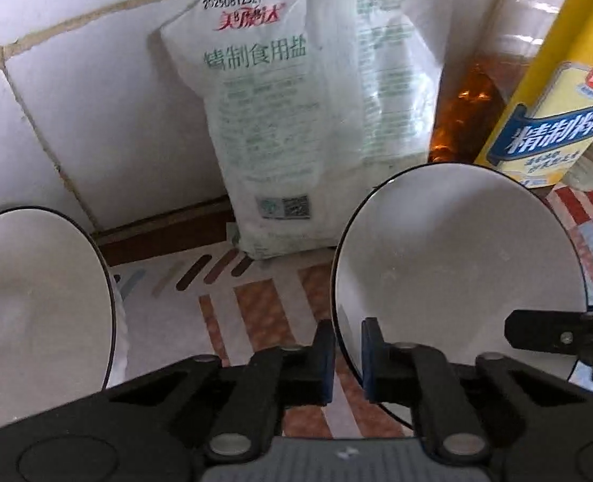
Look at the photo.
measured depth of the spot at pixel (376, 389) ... 9.7 centimeters
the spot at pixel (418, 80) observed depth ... 16.0 centimeters
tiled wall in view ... Y
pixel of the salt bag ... (309, 108)
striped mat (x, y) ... (255, 312)
